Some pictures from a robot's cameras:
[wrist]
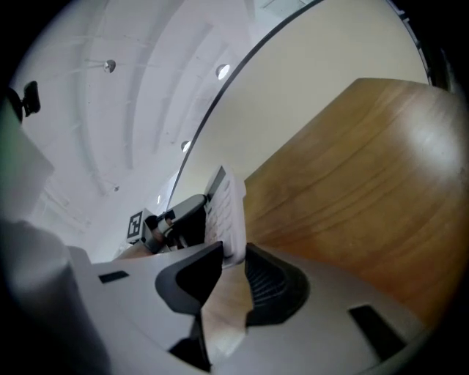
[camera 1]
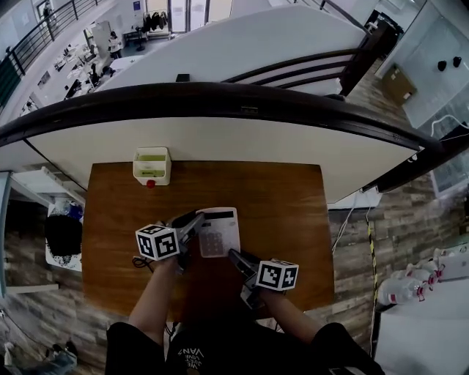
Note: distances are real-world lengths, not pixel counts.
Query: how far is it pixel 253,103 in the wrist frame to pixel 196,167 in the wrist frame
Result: 33.6 centimeters.
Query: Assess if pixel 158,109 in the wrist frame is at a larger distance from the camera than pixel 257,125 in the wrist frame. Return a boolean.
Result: True
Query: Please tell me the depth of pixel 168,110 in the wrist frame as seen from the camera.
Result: 311.7 centimeters.
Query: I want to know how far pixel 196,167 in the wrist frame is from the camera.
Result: 46.6 centimeters.
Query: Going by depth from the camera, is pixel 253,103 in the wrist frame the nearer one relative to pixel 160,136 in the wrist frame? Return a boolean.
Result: True
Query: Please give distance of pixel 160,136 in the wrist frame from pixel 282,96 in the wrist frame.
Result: 484.3 centimeters.
